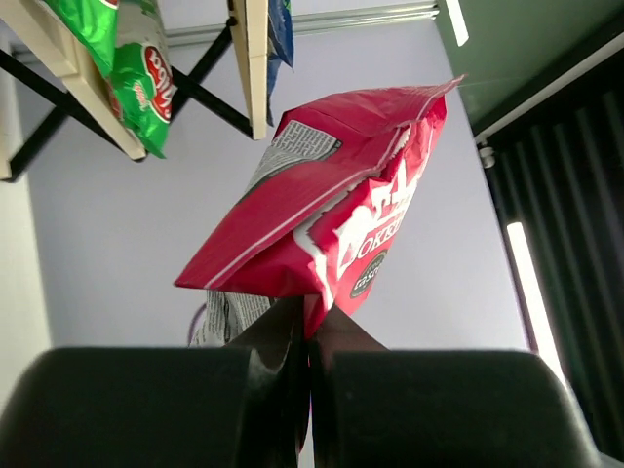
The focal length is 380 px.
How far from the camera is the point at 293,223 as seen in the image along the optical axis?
10.7 centimetres

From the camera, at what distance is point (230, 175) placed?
0.82 metres

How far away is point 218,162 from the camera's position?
2.683 ft

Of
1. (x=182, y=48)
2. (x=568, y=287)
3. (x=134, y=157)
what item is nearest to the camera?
(x=134, y=157)

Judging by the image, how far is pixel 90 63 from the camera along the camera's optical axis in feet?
1.42

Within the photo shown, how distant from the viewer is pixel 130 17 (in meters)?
0.47

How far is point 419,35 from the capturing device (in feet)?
3.00

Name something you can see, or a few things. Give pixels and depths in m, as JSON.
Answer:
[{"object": "bag", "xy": [331, 205], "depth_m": 0.112}]

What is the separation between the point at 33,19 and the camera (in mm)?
318

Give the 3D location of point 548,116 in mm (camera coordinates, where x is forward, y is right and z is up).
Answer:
(1990, 1243, 641)

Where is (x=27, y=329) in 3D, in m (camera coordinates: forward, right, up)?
(0.602, -0.458, -0.147)

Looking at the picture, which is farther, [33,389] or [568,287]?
[568,287]

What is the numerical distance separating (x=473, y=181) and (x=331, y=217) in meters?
0.85

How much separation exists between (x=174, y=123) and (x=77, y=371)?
871 millimetres

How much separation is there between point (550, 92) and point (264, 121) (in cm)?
179.4

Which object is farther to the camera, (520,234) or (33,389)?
(520,234)

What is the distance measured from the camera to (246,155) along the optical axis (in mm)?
827

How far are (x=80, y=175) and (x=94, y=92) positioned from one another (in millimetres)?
412
